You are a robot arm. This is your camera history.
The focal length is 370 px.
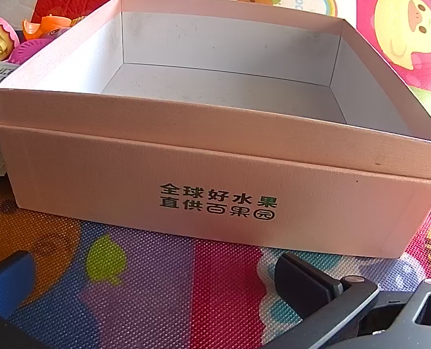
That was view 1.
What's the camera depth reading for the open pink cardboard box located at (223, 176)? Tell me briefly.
15cm or so.
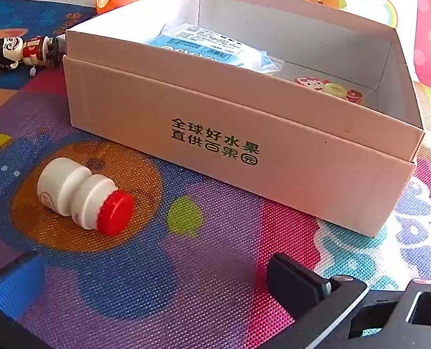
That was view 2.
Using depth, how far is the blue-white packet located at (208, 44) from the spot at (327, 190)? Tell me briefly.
Straight line: 13cm.
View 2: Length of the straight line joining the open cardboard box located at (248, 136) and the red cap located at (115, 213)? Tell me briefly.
approx 7cm
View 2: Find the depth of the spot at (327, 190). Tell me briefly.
Close to 18cm.
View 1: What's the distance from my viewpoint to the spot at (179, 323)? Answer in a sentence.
The depth is 13cm.
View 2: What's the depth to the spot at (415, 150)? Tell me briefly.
15cm.
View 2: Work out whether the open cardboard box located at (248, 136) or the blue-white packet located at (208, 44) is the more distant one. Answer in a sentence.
The blue-white packet is more distant.
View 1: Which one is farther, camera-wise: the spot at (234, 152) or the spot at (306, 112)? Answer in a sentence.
It's the spot at (306, 112).
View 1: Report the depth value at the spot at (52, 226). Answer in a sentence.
I'd estimate 16cm.
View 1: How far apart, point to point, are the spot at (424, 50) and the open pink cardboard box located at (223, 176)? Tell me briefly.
45cm
